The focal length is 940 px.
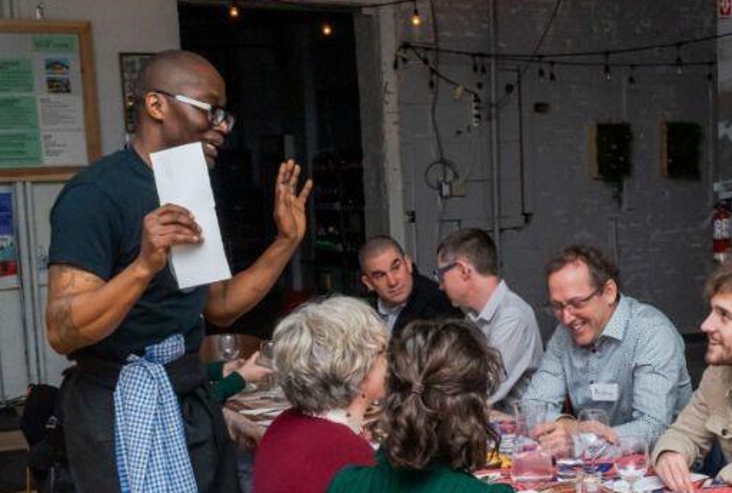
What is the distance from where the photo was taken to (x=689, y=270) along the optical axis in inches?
350

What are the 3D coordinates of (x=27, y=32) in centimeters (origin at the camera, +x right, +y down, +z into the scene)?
(-228, -144, 638)

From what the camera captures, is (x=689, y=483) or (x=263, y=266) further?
(x=263, y=266)

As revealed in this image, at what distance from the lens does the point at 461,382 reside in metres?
1.73

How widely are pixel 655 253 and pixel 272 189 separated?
4.65 meters

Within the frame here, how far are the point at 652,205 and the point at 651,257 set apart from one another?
0.49 m

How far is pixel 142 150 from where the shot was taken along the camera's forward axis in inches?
92.4

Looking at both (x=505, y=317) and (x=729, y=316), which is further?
(x=505, y=317)

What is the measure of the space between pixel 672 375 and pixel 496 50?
16.8 ft

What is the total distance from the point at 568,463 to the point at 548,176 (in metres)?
5.85

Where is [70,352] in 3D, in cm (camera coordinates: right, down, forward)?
(-69, 25, 222)

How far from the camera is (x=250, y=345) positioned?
4.91 metres

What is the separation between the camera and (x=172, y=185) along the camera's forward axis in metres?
2.13

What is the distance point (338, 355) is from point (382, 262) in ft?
6.79

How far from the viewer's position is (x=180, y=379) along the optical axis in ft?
7.84

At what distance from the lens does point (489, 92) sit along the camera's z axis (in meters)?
7.86

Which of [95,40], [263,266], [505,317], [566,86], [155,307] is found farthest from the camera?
[566,86]

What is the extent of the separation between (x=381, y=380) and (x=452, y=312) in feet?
7.10

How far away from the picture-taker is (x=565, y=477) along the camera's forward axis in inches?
97.8

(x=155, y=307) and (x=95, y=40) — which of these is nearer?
(x=155, y=307)

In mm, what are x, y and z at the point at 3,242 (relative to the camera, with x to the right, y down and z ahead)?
(-2514, -29, 6571)

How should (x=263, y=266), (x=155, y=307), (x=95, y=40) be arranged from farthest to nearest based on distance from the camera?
1. (x=95, y=40)
2. (x=263, y=266)
3. (x=155, y=307)

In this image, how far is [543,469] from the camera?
2.48 m
